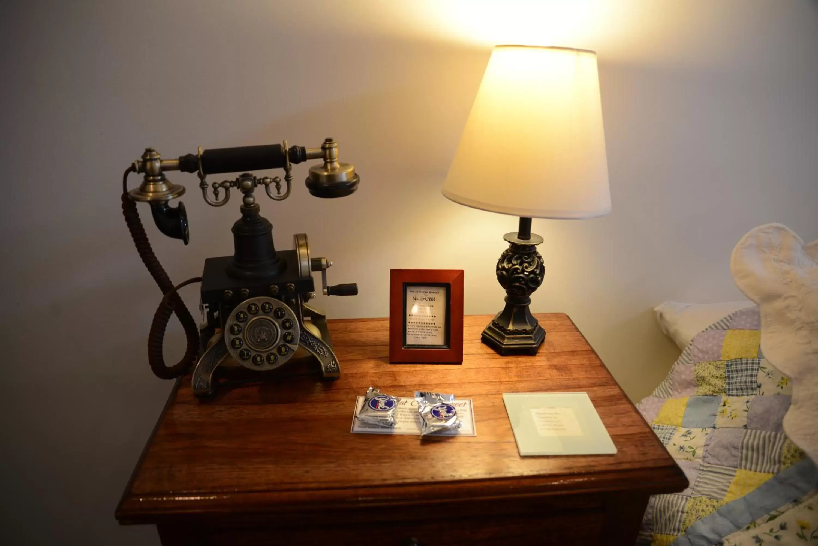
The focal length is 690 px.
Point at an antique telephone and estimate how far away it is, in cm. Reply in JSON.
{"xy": [252, 271], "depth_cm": 86.8}
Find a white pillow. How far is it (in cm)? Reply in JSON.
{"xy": [692, 318], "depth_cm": 116.5}
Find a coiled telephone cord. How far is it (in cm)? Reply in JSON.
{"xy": [168, 298], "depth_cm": 89.6}
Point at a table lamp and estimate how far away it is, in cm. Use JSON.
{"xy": [531, 166], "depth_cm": 84.0}
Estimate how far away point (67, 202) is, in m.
1.024
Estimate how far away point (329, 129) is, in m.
1.032
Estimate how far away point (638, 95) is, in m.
1.072
